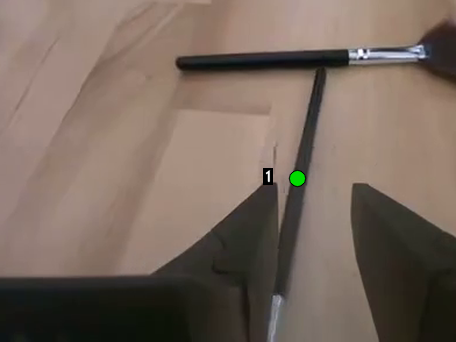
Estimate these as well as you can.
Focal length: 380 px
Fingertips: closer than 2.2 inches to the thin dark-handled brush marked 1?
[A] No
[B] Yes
B
